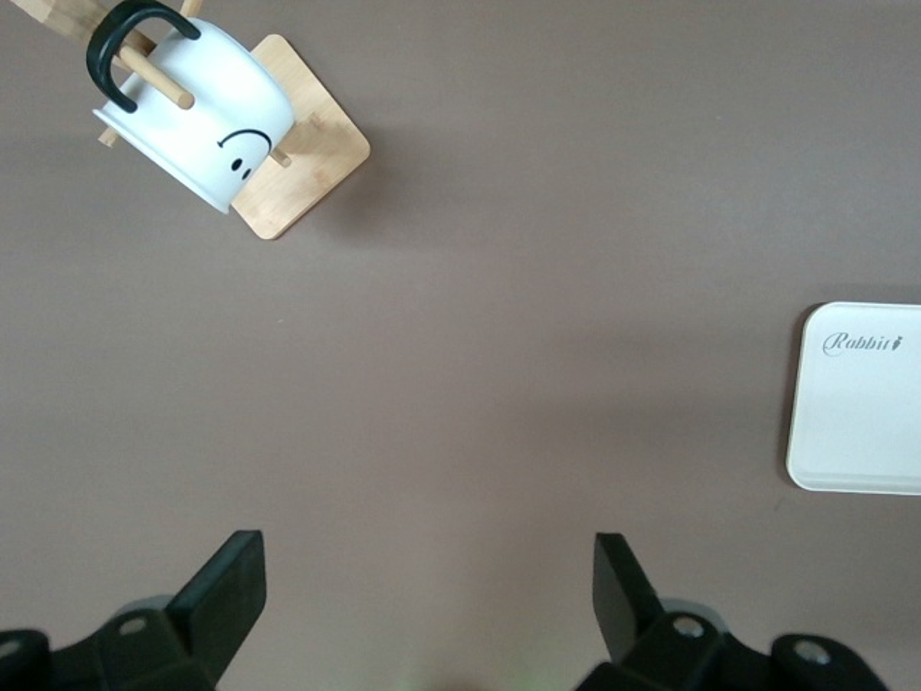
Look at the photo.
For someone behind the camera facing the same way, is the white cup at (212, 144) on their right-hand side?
no
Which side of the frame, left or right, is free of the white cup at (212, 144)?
right
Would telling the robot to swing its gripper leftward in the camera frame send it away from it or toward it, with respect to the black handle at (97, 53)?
toward it
